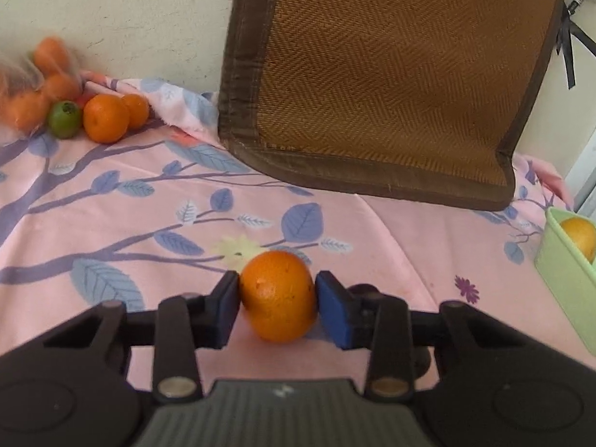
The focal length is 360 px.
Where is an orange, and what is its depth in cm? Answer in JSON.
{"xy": [277, 302], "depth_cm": 13.5}
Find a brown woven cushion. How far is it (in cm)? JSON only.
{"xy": [395, 28], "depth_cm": 30.6}
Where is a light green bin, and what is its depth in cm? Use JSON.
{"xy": [584, 301], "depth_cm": 22.2}
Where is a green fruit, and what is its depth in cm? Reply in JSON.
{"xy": [65, 119], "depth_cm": 23.1}
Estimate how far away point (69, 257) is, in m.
0.158
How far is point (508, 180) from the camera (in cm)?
41.1
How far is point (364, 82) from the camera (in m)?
0.339
